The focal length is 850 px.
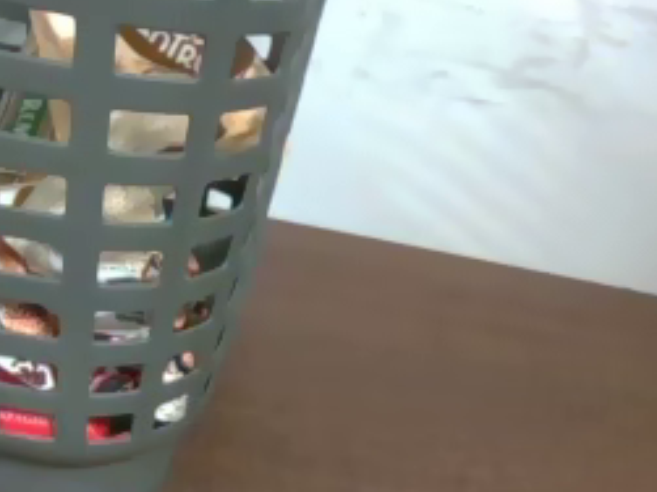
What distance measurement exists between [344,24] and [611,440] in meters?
0.314

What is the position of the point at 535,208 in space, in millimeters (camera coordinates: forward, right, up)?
(620, 150, 27)

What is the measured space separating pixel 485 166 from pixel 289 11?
38.2 centimetres

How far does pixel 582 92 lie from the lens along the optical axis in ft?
1.918

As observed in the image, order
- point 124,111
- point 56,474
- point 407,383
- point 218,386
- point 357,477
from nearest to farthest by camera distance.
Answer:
point 124,111, point 56,474, point 357,477, point 218,386, point 407,383

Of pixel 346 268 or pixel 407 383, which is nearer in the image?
pixel 407 383

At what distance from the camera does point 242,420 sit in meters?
0.407

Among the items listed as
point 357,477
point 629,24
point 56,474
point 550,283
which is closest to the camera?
point 56,474

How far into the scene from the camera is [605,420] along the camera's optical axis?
0.468 meters

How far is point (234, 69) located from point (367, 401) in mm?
238

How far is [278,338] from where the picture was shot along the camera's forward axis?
0.482m

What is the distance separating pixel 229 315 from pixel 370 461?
12.0cm

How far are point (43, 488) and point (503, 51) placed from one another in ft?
1.336

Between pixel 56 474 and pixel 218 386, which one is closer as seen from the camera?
pixel 56 474

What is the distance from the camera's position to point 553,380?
1.629ft

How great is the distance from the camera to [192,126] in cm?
24.8

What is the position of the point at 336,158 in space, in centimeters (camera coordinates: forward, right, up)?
(61.3, 0.6, 6.1)

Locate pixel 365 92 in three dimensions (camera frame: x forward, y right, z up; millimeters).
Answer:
(593, 25, 104)

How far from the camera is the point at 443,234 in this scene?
0.631m

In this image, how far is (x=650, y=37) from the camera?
567 mm

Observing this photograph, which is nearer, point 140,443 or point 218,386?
point 140,443

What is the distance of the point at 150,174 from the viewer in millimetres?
252

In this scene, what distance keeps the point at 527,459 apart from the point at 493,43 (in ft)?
0.940
